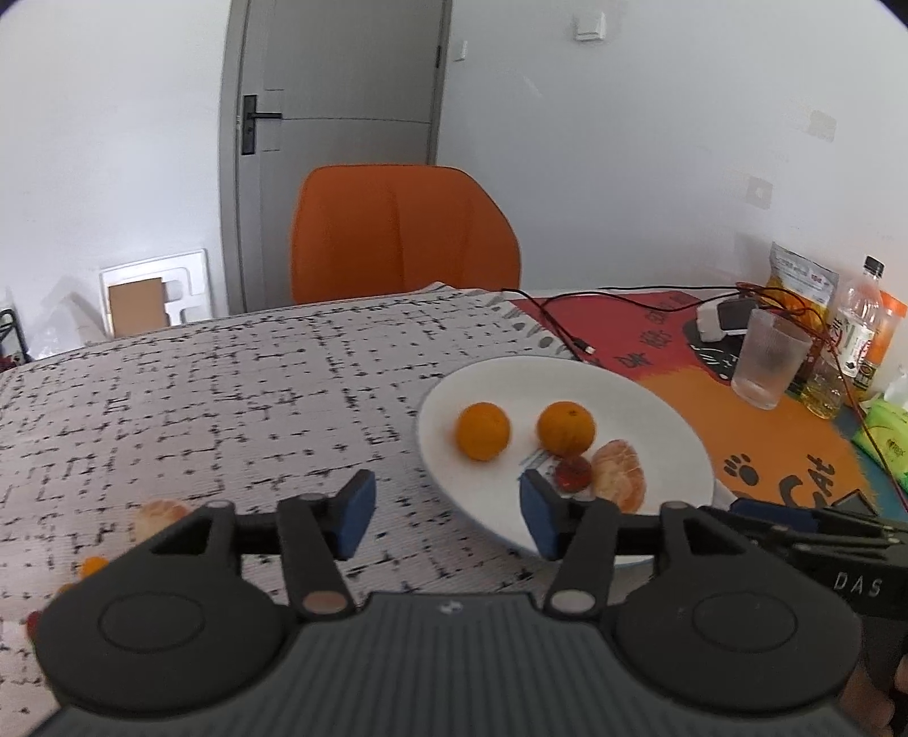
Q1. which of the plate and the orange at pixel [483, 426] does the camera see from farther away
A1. The plate is the farther one.

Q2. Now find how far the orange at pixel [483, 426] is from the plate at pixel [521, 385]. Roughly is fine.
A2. Straight line: 3 in.

